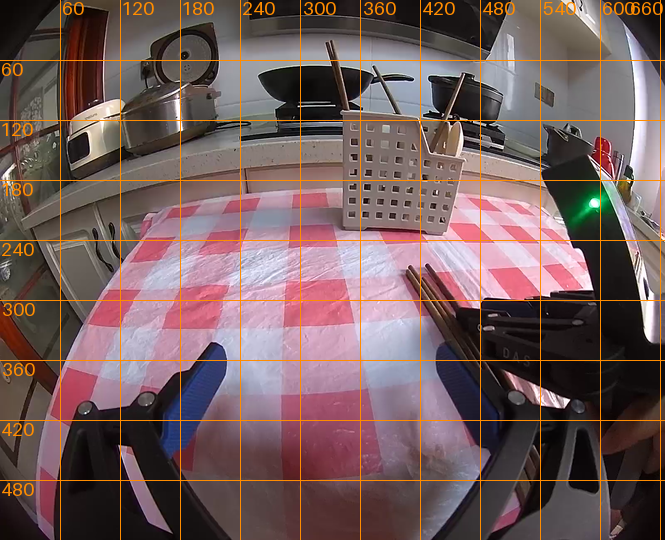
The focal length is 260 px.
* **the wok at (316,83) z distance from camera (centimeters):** 47
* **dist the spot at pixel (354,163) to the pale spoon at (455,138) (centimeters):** 14
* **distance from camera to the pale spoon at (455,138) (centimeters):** 26
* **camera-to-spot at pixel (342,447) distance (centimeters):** 12
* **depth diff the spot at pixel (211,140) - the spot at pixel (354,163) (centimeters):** 23
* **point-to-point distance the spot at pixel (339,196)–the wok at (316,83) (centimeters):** 32
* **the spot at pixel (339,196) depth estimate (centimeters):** 42
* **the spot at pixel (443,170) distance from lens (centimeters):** 26
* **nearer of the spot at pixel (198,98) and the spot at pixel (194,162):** spot at pixel (194,162)
